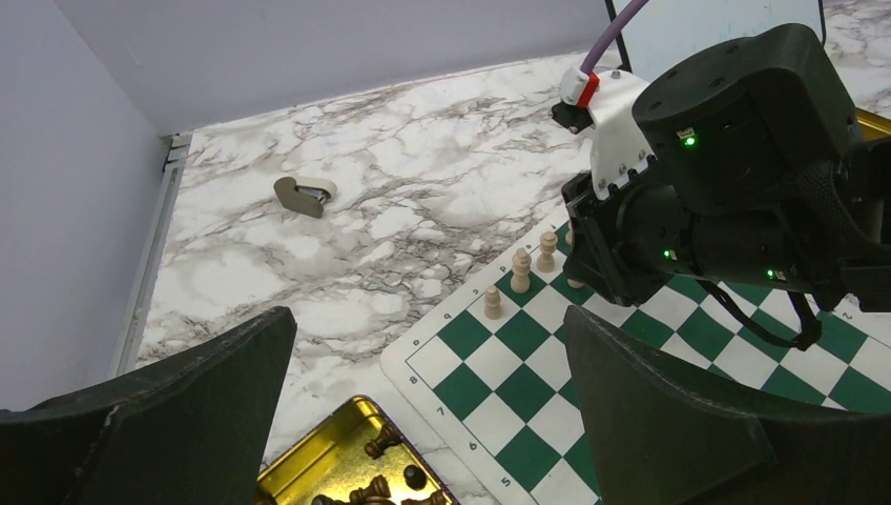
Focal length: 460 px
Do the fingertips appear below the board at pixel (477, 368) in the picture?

no

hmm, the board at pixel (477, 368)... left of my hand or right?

right

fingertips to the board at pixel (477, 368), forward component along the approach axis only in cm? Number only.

9.8

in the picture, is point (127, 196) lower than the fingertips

no

